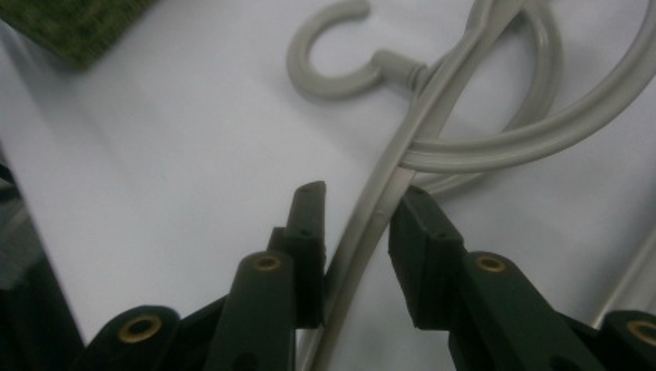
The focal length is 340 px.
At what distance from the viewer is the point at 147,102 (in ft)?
0.716

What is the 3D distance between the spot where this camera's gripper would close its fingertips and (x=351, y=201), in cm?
4.4

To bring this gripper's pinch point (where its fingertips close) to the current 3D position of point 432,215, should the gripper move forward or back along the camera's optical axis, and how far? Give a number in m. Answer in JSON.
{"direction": "back", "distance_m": 0.030}

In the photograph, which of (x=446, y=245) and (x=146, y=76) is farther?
(x=146, y=76)

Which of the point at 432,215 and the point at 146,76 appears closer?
the point at 432,215

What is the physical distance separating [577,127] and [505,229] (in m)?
0.061

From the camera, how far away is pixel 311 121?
17.8 centimetres

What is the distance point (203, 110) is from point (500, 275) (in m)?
0.186

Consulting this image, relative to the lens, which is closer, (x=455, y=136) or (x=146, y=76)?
(x=455, y=136)

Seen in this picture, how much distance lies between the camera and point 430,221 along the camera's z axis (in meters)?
0.079

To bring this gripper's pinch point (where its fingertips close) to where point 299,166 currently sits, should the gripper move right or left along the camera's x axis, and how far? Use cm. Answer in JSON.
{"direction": "left", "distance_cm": 2.3}

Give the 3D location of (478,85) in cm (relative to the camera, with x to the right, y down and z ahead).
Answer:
(7.1, -4.7, 15.7)

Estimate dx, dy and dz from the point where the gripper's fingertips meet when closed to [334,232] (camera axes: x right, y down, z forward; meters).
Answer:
(-0.005, 0.015, 0.041)

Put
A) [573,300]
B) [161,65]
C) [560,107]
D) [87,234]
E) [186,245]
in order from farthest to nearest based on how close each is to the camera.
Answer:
[161,65] → [87,234] → [186,245] → [560,107] → [573,300]

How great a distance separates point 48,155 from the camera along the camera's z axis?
0.749 ft

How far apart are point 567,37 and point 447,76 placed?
9.4cm

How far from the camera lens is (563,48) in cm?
15.1

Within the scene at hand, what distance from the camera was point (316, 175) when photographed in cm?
16.6

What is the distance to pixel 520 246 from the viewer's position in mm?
131

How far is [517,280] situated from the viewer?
0.064 meters

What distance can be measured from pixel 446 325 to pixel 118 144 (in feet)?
0.719

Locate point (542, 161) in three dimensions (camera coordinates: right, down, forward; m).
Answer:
(0.089, -0.010, 0.139)

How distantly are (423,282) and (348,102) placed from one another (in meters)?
0.120

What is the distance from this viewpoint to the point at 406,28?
180 millimetres

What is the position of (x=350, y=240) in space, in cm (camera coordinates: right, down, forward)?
(0.7, 1.6, 9.8)

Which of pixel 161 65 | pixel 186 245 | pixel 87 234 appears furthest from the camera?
pixel 161 65

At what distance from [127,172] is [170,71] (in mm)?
72
